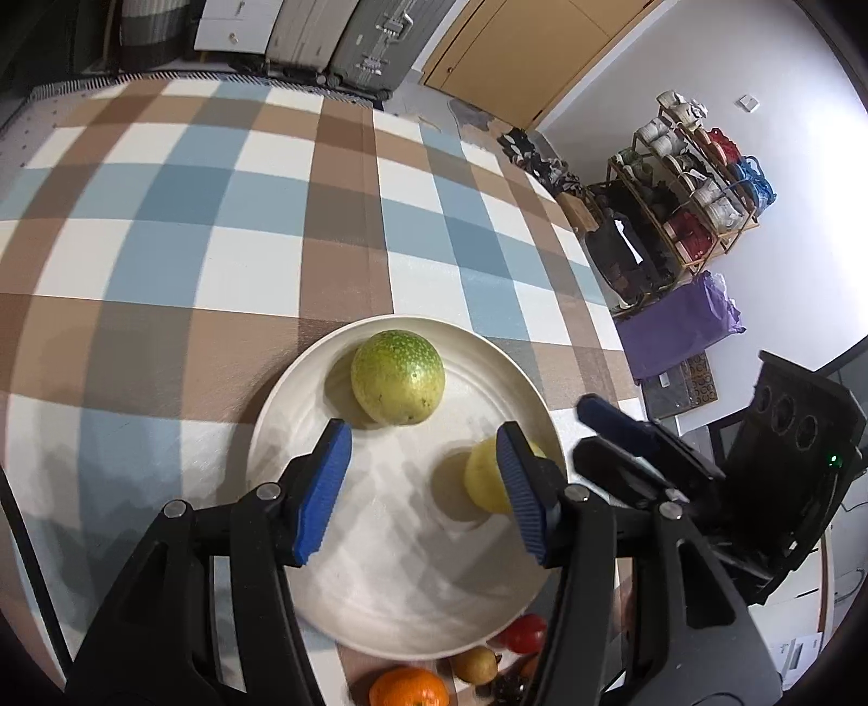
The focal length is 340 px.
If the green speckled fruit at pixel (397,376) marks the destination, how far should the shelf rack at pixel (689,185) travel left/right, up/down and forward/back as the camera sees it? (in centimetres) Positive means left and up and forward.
110.3, -65.4, -78.4

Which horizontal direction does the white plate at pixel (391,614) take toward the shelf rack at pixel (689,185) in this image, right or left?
right

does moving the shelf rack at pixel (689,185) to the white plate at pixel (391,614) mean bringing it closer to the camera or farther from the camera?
closer

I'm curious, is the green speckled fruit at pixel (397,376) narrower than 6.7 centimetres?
yes

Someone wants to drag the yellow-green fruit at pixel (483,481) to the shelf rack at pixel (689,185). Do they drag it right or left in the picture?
right

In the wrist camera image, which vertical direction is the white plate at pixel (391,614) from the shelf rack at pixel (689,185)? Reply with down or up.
down

